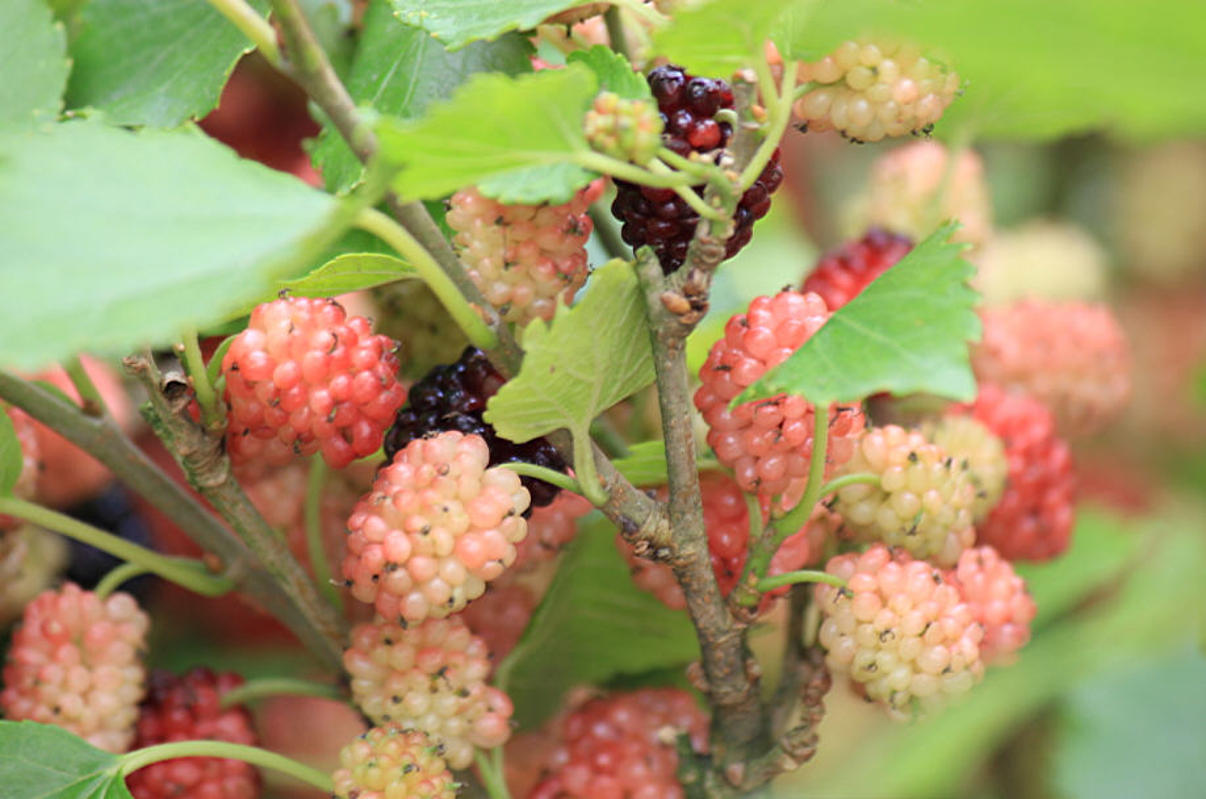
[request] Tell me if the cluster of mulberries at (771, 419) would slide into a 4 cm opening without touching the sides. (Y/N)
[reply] Y
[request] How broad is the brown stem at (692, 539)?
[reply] 0.3 cm
